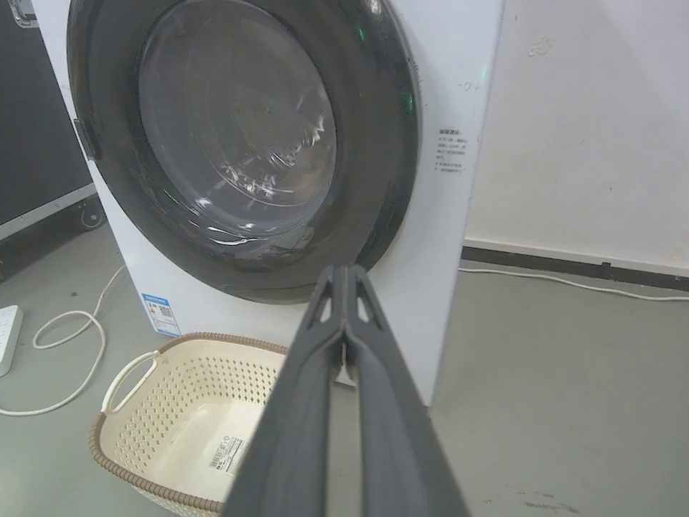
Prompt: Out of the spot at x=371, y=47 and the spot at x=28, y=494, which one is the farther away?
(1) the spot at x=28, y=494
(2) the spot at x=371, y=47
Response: (1) the spot at x=28, y=494

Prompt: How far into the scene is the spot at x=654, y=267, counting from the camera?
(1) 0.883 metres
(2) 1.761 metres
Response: (1) 0.883 metres

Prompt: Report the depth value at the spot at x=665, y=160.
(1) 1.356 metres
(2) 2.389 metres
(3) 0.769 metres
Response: (3) 0.769 metres

